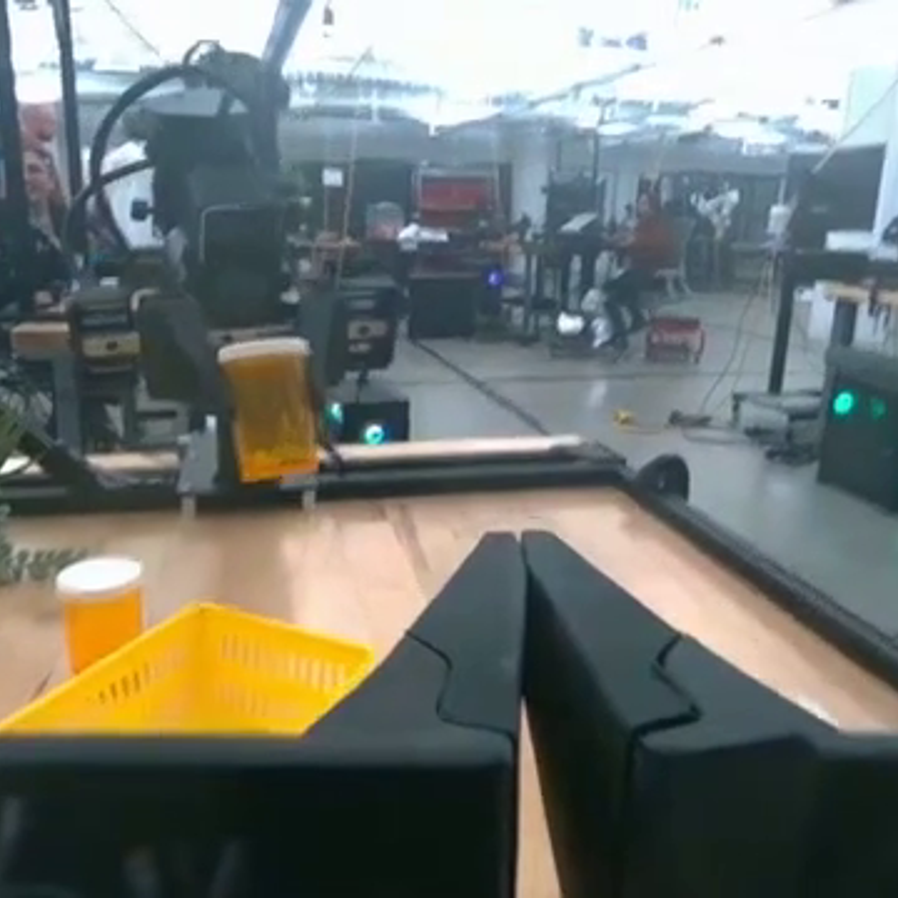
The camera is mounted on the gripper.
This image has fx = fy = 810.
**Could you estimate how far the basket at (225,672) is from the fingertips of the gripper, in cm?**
35.0

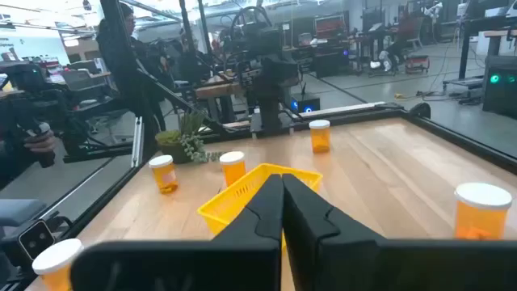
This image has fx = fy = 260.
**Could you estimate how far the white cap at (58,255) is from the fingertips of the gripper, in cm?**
30.4

